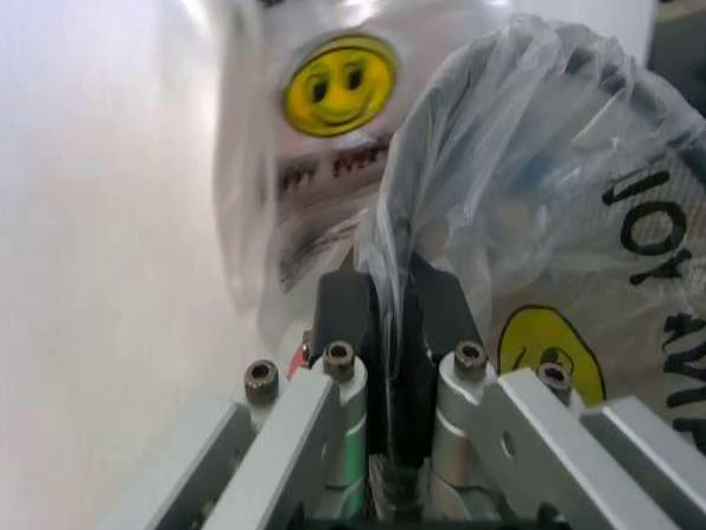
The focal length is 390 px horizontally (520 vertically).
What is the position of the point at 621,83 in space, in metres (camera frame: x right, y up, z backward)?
(0.117, 0.060, -0.169)

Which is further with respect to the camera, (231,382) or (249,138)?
(231,382)

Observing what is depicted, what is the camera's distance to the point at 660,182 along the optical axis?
0.183 m

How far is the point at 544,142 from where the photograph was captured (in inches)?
6.75

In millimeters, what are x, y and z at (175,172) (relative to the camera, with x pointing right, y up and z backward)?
(-169, 66, -362)

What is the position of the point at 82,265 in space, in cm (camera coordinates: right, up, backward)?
(-25.5, 0.0, -35.5)

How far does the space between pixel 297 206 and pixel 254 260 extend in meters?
0.066

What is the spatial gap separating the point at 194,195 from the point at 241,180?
81mm

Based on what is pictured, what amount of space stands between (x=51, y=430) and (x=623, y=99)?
0.528 m

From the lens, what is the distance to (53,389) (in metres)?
0.384

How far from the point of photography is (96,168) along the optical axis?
1.094 ft

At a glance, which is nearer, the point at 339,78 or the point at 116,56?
the point at 116,56

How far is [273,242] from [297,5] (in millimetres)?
170

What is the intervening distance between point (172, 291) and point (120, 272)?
0.166ft

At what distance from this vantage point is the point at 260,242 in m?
0.377

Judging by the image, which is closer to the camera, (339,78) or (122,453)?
(339,78)

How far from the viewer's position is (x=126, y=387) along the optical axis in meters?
0.414

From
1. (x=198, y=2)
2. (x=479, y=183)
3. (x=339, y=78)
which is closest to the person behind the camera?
(x=479, y=183)

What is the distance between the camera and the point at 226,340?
0.447 meters

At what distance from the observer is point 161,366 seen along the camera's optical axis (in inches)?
16.70

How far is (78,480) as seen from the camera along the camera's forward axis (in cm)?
42.9

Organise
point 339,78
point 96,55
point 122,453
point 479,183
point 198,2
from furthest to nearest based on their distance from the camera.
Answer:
1. point 122,453
2. point 339,78
3. point 96,55
4. point 198,2
5. point 479,183

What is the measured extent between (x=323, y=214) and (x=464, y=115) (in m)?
0.285
